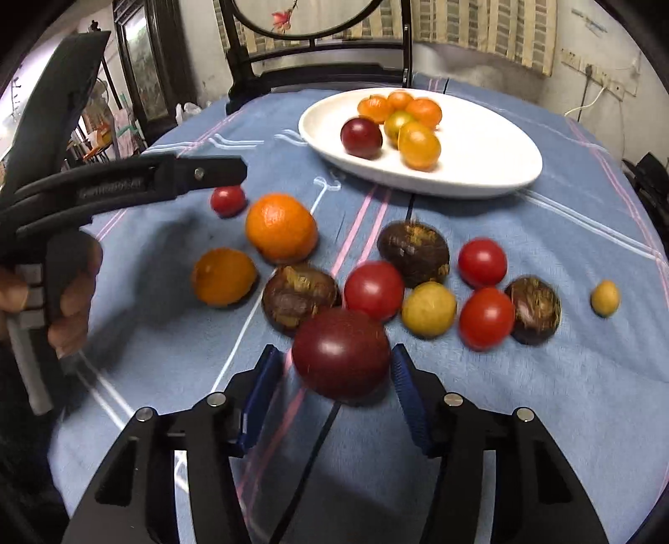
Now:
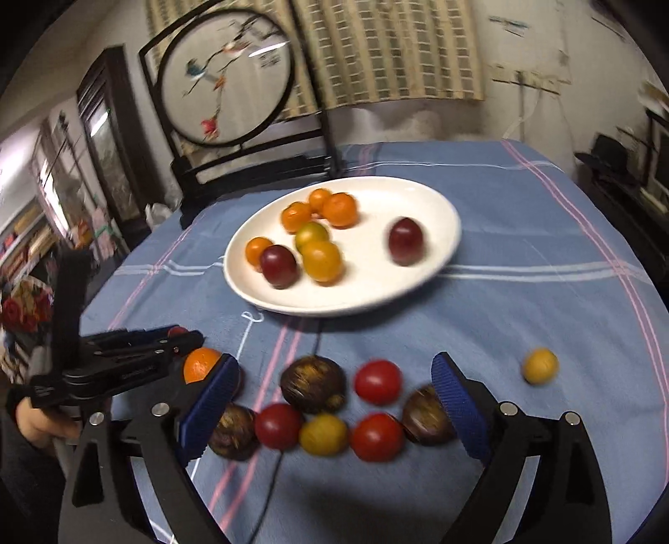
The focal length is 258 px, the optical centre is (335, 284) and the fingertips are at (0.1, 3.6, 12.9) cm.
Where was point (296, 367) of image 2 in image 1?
[404, 226]
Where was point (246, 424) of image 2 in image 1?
[328, 288]
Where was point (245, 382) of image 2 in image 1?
[320, 244]
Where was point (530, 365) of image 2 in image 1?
[600, 294]
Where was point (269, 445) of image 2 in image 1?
[367, 310]
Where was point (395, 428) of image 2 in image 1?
[510, 311]
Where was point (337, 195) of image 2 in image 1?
[421, 100]
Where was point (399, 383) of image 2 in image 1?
[505, 267]
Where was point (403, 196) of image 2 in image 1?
[491, 119]
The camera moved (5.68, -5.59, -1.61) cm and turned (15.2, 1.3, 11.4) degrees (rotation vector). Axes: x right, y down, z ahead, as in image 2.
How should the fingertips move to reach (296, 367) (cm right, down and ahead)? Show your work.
Same point in image 1: (404, 226)
Lens distortion: small
Corrected for the turn = (404, 226) rotated by (-15.2, -1.3, -11.4) degrees = (390, 284)
Shift in x = 390 - 296 = 94 px
Pixels from centre = 390 - 335 = 55 px
Depth = (focal length * move right - pixels from centre * move ahead) / shift = (258 * 5.68 - 55 * (-1.61)) / 94 = (1465.44 - (-88.55)) / 94 = 1553.99 / 94 = 16.5 cm
Right of the camera ~ -2.6 cm
Down from the camera ~ 5.6 cm
Offset = (right, down, depth) - fingertips = (-2.6, 5.6, 16.5) - (0.1, 3.6, 12.9) = (-2.7, 2.0, 3.6) cm
Between the fingers? no
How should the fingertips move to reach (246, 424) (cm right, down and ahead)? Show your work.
Same point in image 1: (328, 288)
Lens distortion: too large to triangulate
Depth ~ 14.4 cm
Right of the camera ~ -5.8 cm
Down from the camera ~ 9.2 cm
Offset = (right, down, depth) - fingertips = (-5.8, 9.2, 14.4) - (0.1, 3.6, 12.9) = (-5.9, 5.6, 1.5) cm
Between the fingers? no
